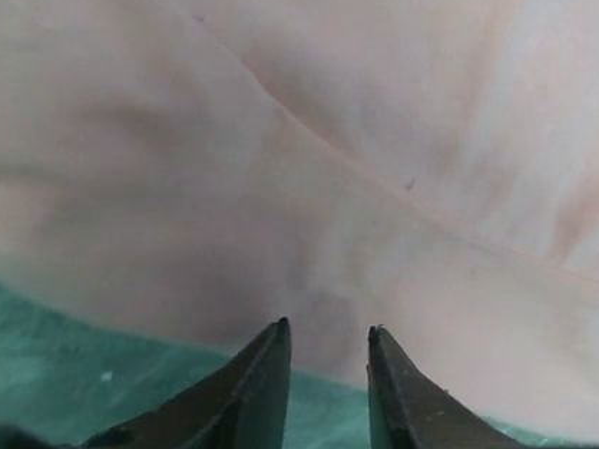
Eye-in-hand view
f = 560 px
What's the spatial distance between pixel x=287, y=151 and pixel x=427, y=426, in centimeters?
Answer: about 7.8 cm
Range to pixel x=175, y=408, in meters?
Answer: about 0.088 m
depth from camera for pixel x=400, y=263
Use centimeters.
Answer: about 16.8 cm
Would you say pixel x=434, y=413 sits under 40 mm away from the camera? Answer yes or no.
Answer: no
